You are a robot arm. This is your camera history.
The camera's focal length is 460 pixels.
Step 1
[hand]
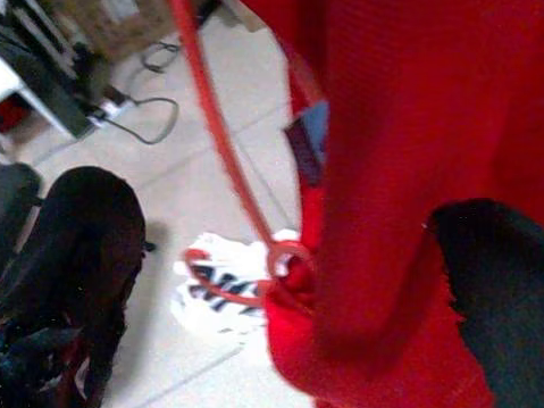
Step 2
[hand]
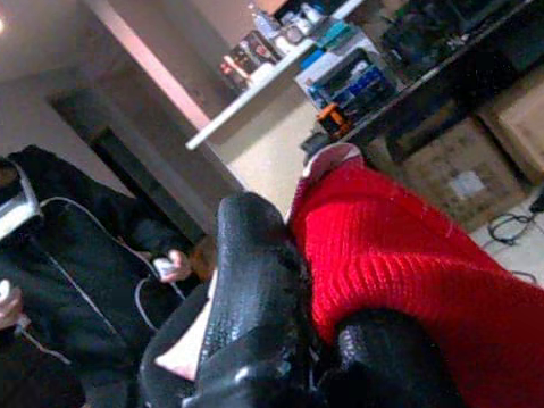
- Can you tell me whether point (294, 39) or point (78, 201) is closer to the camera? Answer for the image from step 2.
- point (78, 201)
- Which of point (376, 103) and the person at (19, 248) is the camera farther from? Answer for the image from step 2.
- point (376, 103)
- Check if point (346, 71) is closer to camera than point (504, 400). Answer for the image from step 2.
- no
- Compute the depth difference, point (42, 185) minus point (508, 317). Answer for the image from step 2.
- 44.0 inches
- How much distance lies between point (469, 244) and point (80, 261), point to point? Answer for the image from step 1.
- 2.8 inches
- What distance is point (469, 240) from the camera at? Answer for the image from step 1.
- 3.5 inches
